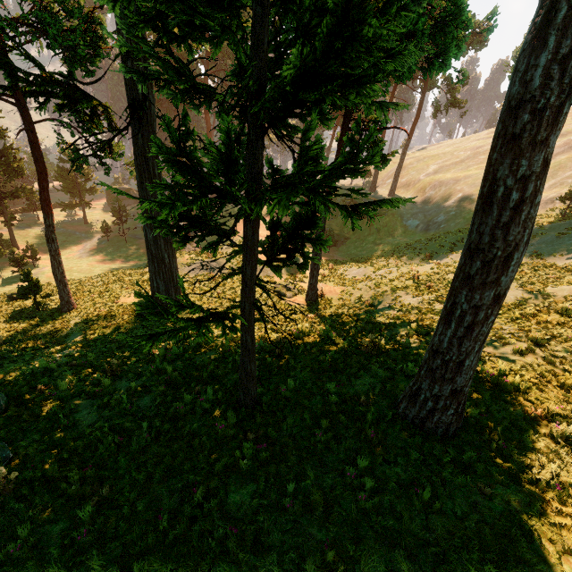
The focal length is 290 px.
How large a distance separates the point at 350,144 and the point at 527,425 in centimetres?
725

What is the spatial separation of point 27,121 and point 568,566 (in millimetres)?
27044

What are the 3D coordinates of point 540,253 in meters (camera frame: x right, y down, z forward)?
(16.35, -2.10, 18.39)

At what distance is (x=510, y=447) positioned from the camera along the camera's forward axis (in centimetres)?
569

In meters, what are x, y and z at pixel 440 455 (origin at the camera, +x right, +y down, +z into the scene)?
(3.07, 3.37, 5.69)

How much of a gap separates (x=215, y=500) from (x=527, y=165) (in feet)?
23.9

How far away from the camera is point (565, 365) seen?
26.3 feet

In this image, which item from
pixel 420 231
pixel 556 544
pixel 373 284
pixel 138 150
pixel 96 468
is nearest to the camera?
pixel 556 544

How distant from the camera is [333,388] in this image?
24.7 ft

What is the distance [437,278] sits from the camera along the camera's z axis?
17.3 metres

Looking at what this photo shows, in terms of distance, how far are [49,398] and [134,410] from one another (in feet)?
11.5

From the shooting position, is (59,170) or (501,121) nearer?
(501,121)

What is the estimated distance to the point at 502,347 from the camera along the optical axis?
9461 mm

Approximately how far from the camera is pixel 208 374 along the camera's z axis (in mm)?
9477

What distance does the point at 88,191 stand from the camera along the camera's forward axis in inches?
2039

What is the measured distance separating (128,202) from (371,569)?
241 feet

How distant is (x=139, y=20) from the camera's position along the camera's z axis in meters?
4.08

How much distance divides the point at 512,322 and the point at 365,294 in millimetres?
8291

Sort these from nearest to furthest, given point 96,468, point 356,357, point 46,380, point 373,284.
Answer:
point 96,468, point 356,357, point 46,380, point 373,284

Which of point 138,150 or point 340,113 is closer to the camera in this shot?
point 138,150

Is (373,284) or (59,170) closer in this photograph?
(373,284)

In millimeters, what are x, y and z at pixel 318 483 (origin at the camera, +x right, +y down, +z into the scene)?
(616, 3720, 5398)

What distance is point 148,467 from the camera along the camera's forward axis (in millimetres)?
5750
